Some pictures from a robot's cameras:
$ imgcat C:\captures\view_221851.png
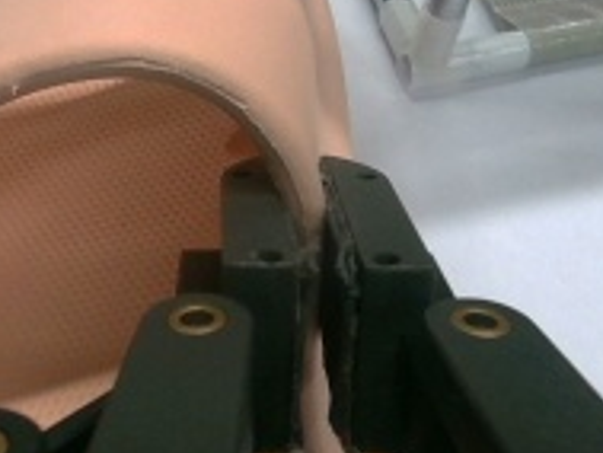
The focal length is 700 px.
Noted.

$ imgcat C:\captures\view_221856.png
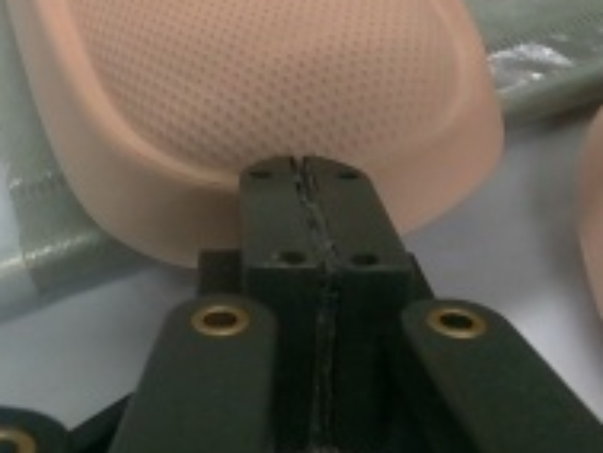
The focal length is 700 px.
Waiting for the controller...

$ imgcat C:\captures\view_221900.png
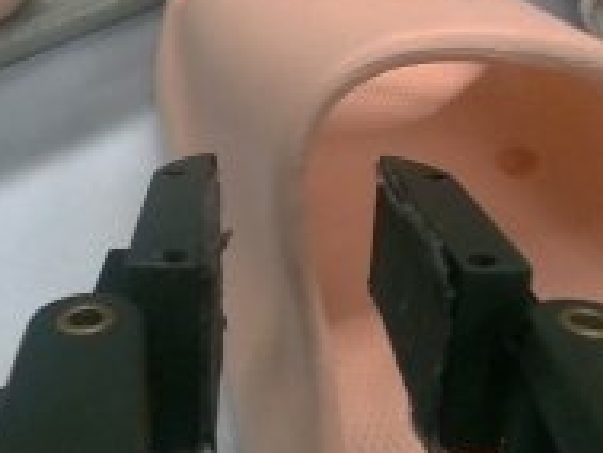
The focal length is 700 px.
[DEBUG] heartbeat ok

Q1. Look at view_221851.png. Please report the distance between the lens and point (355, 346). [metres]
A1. 0.083 m

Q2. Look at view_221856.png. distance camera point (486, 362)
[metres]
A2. 0.070 m

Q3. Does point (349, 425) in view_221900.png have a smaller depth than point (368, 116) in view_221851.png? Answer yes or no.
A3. yes

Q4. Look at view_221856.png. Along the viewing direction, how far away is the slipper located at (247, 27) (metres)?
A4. 0.128 m

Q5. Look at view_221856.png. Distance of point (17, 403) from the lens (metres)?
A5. 0.125 m

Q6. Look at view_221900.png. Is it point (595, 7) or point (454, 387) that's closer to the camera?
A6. point (454, 387)

